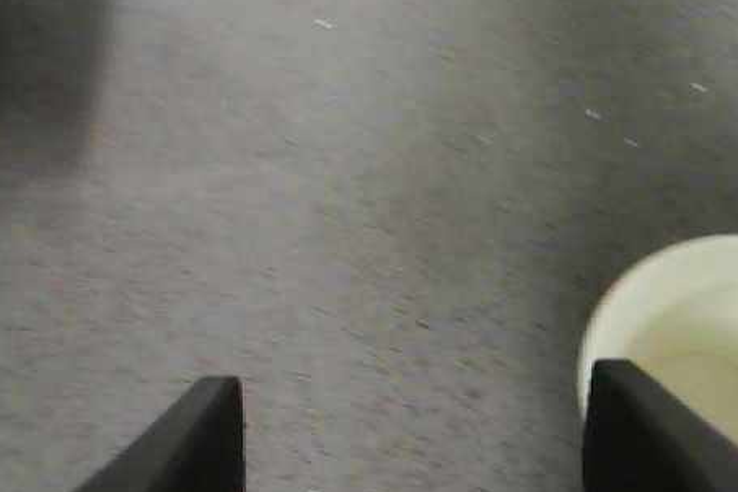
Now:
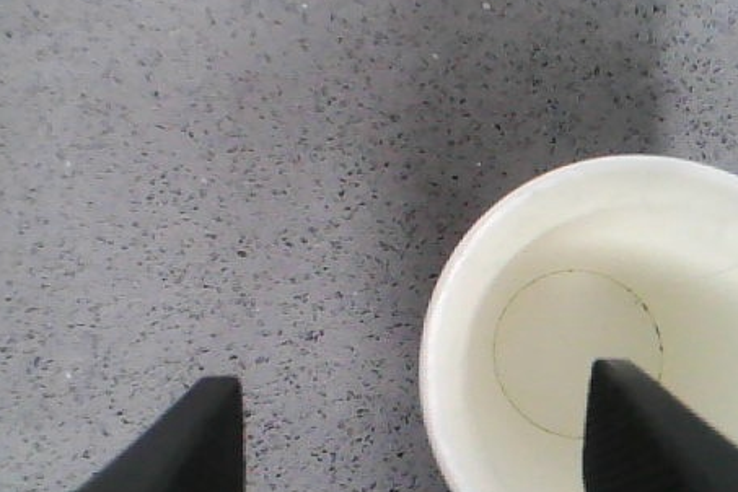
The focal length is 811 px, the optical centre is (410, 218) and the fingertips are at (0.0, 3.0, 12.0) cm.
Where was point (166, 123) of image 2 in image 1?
[372, 223]
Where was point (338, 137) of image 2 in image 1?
[504, 238]
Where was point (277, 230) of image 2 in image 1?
[452, 308]
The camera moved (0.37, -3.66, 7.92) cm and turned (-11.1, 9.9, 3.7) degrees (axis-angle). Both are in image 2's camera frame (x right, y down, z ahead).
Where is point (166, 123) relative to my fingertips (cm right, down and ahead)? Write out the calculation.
Same point in image 1: (372, 223)
Lens distortion: small
With the camera's turn undone = (372, 223) rotated by (11.1, -9.9, -3.7) degrees = (222, 69)
Parallax in x = 222 - 166 = 56 px
Pixels from centre = 222 - 410 = -188 px
Depth = (focal length * move right - pixels from centre * move ahead) / parallax = (811 * 0.37 - (-188) * 7.92) / 56 = (300.07 - (-1488.96)) / 56 = 1789.03 / 56 = 31.9 cm
Right of the camera = (x - centre x) * depth / focal length = (166 - 410) * 31.9 / 811 = -9.6 cm
Down from the camera = (y - centre y) * depth / focal length = (123 - 218) * 31.9 / 811 = -3.7 cm
From the fingertips = (right, down, depth) - fingertips = (-9.6, -3.7, 31.9) - (0.0, 3.0, 12.0) = (-9.6, -6.7, 19.9) cm
Between the fingers? no
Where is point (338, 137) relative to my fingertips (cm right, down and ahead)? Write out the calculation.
Same point in image 1: (504, 238)
Lens distortion: small
With the camera's turn undone = (504, 238) rotated by (11.1, -9.9, -3.7) degrees = (359, 78)
Parallax in y = 78 - 137 = -59 px
Pixels from centre = 78 - 218 = -140 px
Depth = (focal length * move down - pixels from centre * move ahead) / parallax = (811 * (-3.66) - (-140) * 7.92) / (-59) = (-2968.26 - (-1108.8)) / (-59) = -1859.46 / (-59) = 31.5 cm
Right of the camera = (x - centre x) * depth / focal length = (338 - 410) * 31.5 / 811 = -2.8 cm
Down from the camera = (y - centre y) * depth / focal length = (137 - 218) * 31.5 / 811 = -3.1 cm
From the fingertips = (right, down, depth) - fingertips = (-2.8, -3.1, 31.5) - (0.0, 3.0, 12.0) = (-2.8, -6.1, 19.5) cm
Between the fingers? no
